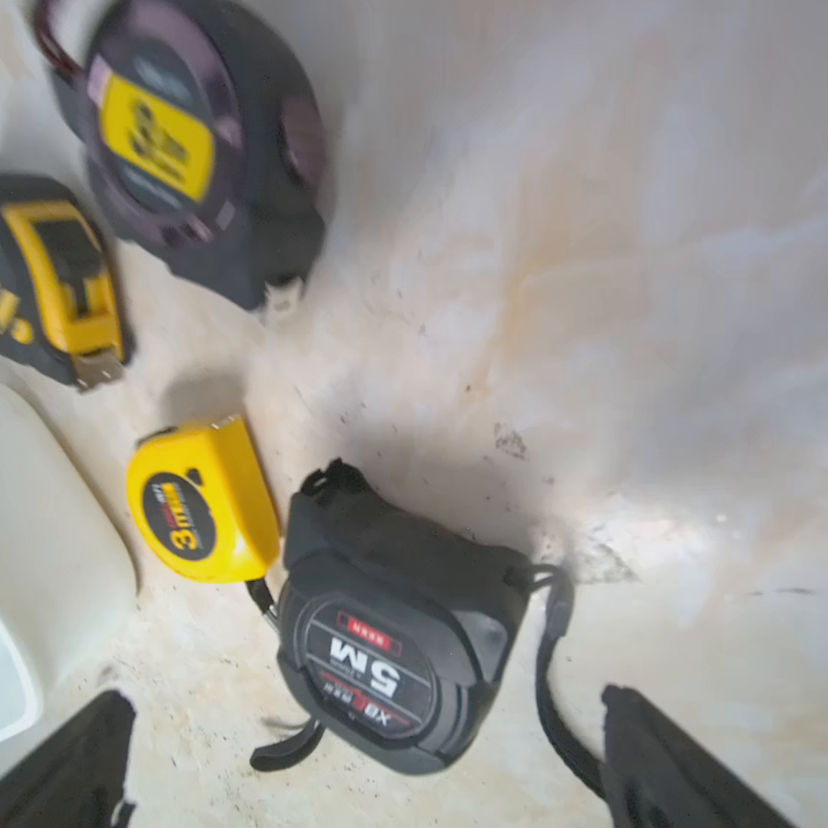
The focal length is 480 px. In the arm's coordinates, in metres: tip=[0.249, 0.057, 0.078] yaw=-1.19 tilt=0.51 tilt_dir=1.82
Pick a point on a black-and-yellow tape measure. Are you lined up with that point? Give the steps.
Black-and-yellow tape measure: pixel (23, 255)
Where the gripper would land: (435, 595)
Offset right in the image ≈ -0.154 m
Offset up in the image ≈ 0.068 m
Image right, in the arm's axes = (cos(yaw), sin(yaw)) = (cos(-1.19), sin(-1.19)) = (0.372, -0.928)
Image up, in the arm's axes = (-sin(yaw), cos(yaw)) = (0.928, 0.372)
Move = offset right · image right + offset up · image up = -0.154 · (0.372, -0.928) + 0.068 · (0.928, 0.372) = (0.006, 0.168) m
New position = tip + move = (0.249, 0.057) + (0.006, 0.168) = (0.255, 0.225) m
Length of the move = √(0.006² + 0.168²) = 0.168 m
Lined up (within 0.02 m)? 0.168 ≥ 0.02, so no
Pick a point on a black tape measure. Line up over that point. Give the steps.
Black tape measure: pixel (186, 102)
Where the gripper would land: (435, 595)
Offset right in the image ≈ -0.062 m
Offset up in the image ≈ 0.103 m
Image right, in the arm's axes = (cos(yaw), sin(yaw)) = (cos(-1.19), sin(-1.19)) = (0.372, -0.928)
Image up, in the arm's axes = (-sin(yaw), cos(yaw)) = (0.928, 0.372)
Move = offset right · image right + offset up · image up = -0.062 · (0.372, -0.928) + 0.103 · (0.928, 0.372) = (0.073, 0.096) m
New position = tip + move = (0.249, 0.057) + (0.073, 0.096) = (0.322, 0.153) m
Length of the move = √(0.073² + 0.096²) = 0.121 m
Lined up before the move (within 0.02 m)? 0.121 ≥ 0.02, so no
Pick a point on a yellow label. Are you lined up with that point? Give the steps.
Yellow label: pixel (152, 135)
Where the gripper would land: (435, 595)
Offset right in the image ≈ -0.074 m
Offset up in the image ≈ 0.098 m
Image right, in the arm's axes = (cos(yaw), sin(yaw)) = (cos(-1.19), sin(-1.19)) = (0.372, -0.928)
Image up, in the arm's axes = (-sin(yaw), cos(yaw)) = (0.928, 0.372)
Move = offset right · image right + offset up · image up = -0.074 · (0.372, -0.928) + 0.098 · (0.928, 0.372) = (0.063, 0.105) m
New position = tip + move = (0.249, 0.057) + (0.063, 0.105) = (0.312, 0.162) m
Length of the move = √(0.063² + 0.105²) = 0.122 m
Lined up (within 0.02 m)? 0.122 ≥ 0.02, so no
